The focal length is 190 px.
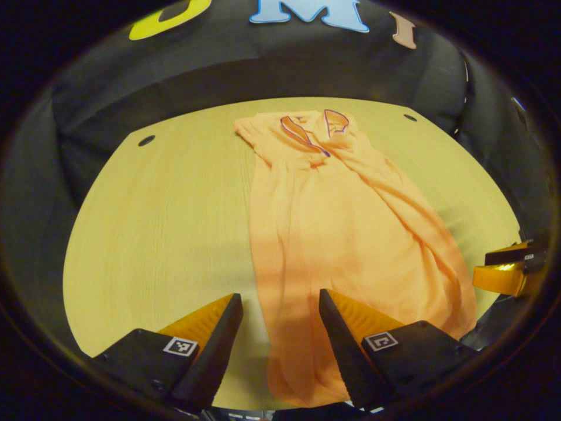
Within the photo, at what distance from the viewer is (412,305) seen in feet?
0.48

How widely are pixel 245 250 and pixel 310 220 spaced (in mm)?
88

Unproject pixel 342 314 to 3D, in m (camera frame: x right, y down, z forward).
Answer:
(0.040, 0.076, 0.098)

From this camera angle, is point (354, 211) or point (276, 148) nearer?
point (354, 211)

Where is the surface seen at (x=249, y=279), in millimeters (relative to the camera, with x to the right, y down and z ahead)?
(-33, 83, 184)

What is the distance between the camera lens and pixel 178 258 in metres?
0.20

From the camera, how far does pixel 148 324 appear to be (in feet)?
0.46

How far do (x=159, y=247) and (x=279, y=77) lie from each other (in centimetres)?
63.7

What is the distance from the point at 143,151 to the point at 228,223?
0.41m

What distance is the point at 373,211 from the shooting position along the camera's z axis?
0.757 ft

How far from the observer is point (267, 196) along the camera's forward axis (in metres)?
0.25

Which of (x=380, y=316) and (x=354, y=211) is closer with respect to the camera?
(x=380, y=316)

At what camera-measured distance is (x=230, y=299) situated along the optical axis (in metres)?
0.13

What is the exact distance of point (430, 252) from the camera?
0.599 feet

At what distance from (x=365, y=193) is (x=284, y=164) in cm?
13.9

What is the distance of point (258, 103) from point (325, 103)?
0.736ft

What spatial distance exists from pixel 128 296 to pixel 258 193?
0.820 feet

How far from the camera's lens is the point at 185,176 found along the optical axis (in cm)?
30.0

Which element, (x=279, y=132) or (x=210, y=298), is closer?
(x=210, y=298)

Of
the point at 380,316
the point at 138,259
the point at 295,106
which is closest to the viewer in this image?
the point at 380,316

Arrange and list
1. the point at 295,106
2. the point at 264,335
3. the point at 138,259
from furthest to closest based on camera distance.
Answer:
1. the point at 295,106
2. the point at 138,259
3. the point at 264,335

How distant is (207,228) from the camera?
0.23m

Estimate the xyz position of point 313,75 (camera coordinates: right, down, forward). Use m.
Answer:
(0.116, -0.523, 0.472)
